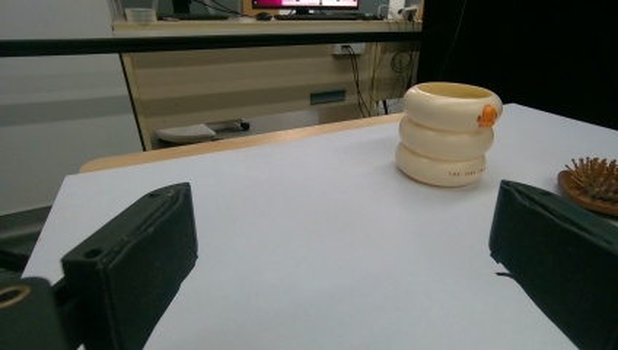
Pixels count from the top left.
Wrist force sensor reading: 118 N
Are the camera and the spot at (330,57) separated by more than 30 in? Return a boolean.
Answer: true
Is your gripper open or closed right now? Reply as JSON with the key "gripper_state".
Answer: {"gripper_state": "open"}
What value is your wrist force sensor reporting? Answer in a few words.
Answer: 118 N
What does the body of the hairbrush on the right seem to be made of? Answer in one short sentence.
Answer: It seems to be made of wood.
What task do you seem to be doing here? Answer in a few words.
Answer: Probably picking up a tabletop object
